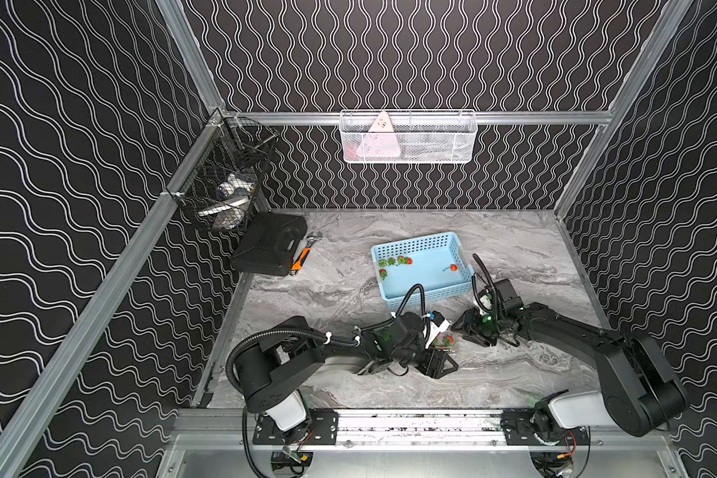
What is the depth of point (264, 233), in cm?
106.8
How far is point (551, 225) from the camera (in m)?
1.184
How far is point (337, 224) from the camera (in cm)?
117.6
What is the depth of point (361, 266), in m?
1.067
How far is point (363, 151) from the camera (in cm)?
90.7
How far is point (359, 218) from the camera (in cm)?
120.5
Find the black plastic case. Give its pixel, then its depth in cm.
(269, 243), 105.1 cm
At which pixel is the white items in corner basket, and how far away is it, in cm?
(235, 193), 88.2 cm
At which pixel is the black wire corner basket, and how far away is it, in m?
(227, 165), 1.020 m
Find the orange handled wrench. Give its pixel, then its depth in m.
(312, 237), 1.125 m
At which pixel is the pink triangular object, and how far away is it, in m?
(381, 140), 0.875 m
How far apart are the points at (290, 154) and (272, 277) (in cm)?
42.7
